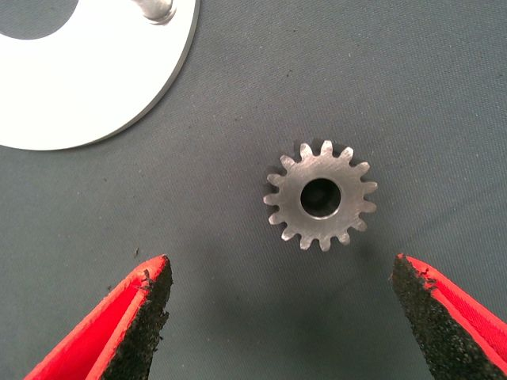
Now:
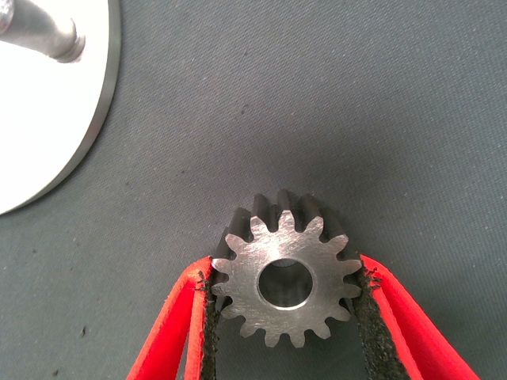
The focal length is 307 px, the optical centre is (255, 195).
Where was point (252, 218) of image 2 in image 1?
[301, 145]
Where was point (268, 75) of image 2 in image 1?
[309, 49]
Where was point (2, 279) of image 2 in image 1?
[74, 202]
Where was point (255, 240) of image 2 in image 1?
[303, 161]
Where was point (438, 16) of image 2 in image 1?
[437, 14]
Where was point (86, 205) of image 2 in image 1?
[153, 142]
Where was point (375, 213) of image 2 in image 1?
[382, 162]
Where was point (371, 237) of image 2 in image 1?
[378, 181]
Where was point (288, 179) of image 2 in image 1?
[318, 130]
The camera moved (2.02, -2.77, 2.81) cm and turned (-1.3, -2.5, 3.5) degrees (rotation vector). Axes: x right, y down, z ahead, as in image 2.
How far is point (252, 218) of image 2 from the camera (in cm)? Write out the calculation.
Match in image 1: (301, 145)
Lens distortion: small
Corrected for the turn = (301, 145) rotated by (1.3, 2.5, -3.5) degrees = (312, 134)
Parallax in y = 134 - 218 = -84 px
Pixels from centre = 134 - 195 = -61 px
Depth = (focal length * move down - pixels from centre * move ahead) / parallax = (307 * (-2.77) - (-61) * 2.81) / (-84) = (-850.39 - (-171.41)) / (-84) = -678.98 / (-84) = 8.1 cm
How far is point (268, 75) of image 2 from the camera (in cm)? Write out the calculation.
Match in image 1: (309, 49)
Lens distortion: small
Corrected for the turn = (309, 49) rotated by (1.3, 2.5, -3.5) degrees = (314, 36)
Parallax in x = 314 - 268 = 46 px
Pixels from centre = 314 - 255 = 59 px
Depth = (focal length * move right - pixels from centre * move ahead) / parallax = (307 * 2.02 - 59 * 2.81) / 46 = (620.14 - 165.79) / 46 = 454.35 / 46 = 9.9 cm
